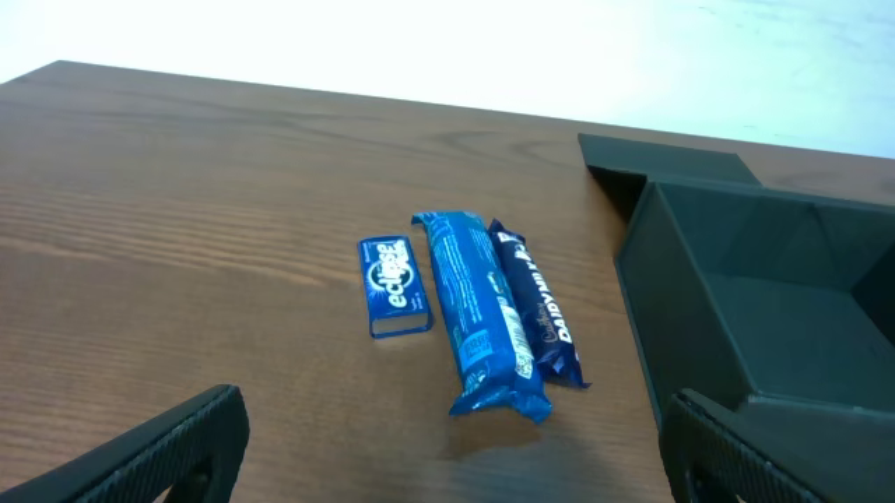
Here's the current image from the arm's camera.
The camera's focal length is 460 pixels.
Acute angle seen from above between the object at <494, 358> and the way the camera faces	16 degrees
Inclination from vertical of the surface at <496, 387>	10 degrees
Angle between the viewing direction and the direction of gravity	50 degrees
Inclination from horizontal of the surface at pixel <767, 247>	89 degrees
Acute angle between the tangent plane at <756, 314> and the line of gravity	90 degrees
